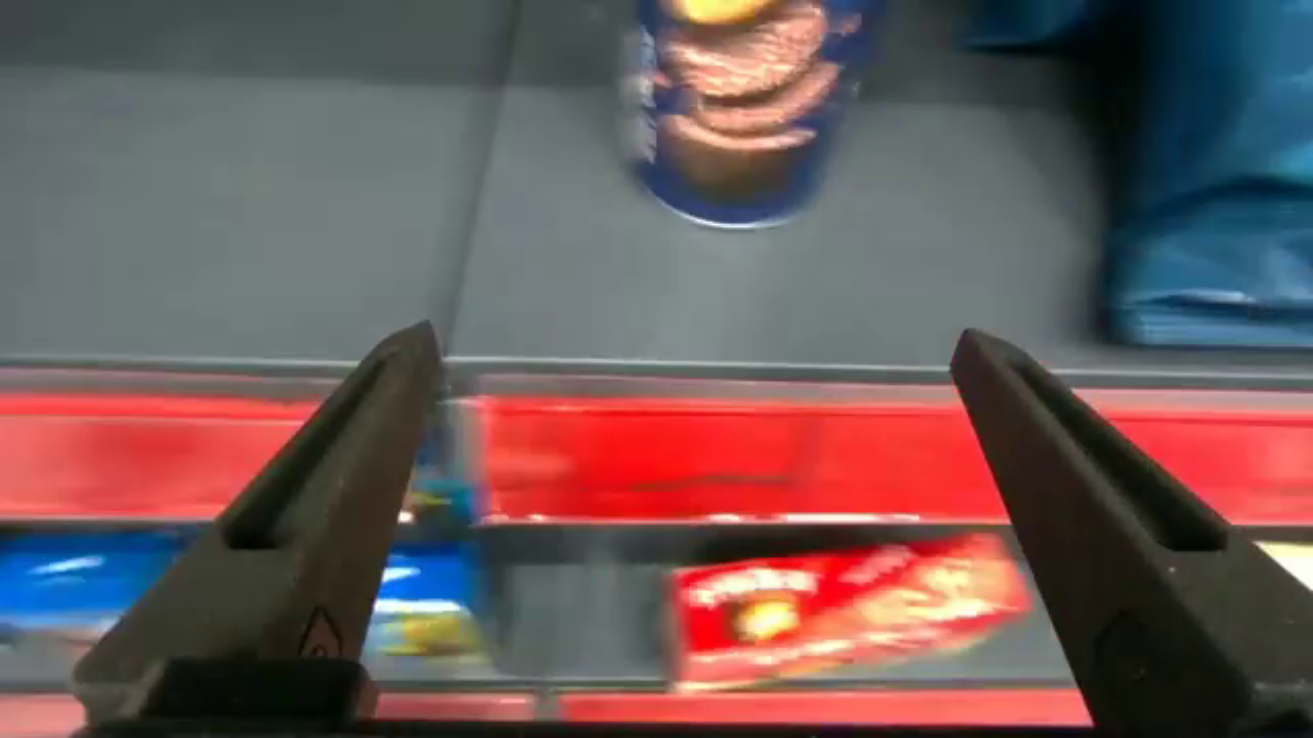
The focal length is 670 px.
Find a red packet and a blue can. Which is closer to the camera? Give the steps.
Red packet: pixel (850, 607), depth ≈ 45.0 cm
Blue can: pixel (751, 93), depth ≈ 18.8 cm
Depths: 18.8 < 45.0
Answer: blue can
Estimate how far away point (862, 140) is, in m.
0.254
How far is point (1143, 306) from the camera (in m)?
0.185
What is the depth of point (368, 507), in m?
0.091
